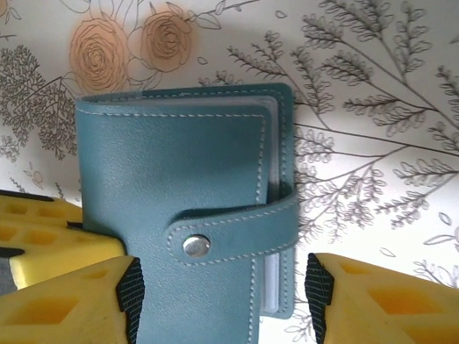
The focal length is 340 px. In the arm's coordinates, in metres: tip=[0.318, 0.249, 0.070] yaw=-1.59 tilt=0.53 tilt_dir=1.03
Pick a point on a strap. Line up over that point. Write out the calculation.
Strap: at (249, 232)
Where the gripper would land: (265, 224)
Error right in the picture ≈ -0.005 m
Error up in the picture ≈ -0.003 m
Picture right, in the arm's axes = (cos(yaw), sin(yaw)) = (cos(-1.59), sin(-1.59)) = (-0.019, -1.000)
Picture up, in the arm's axes = (-sin(yaw), cos(yaw)) = (1.000, -0.019)
Move = error right × picture right + error up × picture up = -0.005 × (-0.019, -1.000) + (-0.003) × (1.000, -0.019) = (-0.003, 0.005) m
Goal = tip + move = (0.318, 0.249) + (-0.003, 0.005) = (0.315, 0.254) m
Distance to move = √((-0.003)² + 0.005²) = 0.006 m
Lined up before moving (within 0.02 m)? 0.006 < 0.02, so yes
